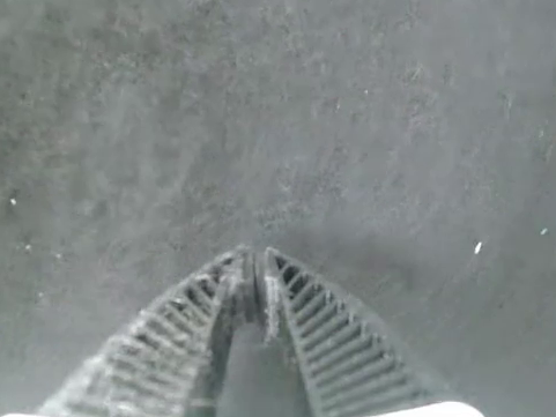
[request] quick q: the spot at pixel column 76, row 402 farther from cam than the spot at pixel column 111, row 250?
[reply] Nope.
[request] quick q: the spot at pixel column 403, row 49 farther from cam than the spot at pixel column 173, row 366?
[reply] Yep.
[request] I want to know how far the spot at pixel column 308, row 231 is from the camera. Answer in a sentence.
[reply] The image puts the spot at pixel column 308, row 231 at a depth of 148mm.
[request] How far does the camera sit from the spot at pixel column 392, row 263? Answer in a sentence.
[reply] The camera is separated from the spot at pixel column 392, row 263 by 149mm.
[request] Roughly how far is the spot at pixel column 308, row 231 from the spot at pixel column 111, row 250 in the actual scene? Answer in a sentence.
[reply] The actual distance between the spot at pixel column 308, row 231 and the spot at pixel column 111, row 250 is close to 54mm.
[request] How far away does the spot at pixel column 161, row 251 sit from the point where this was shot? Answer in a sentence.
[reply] The distance from the camera to the spot at pixel column 161, row 251 is 145mm.
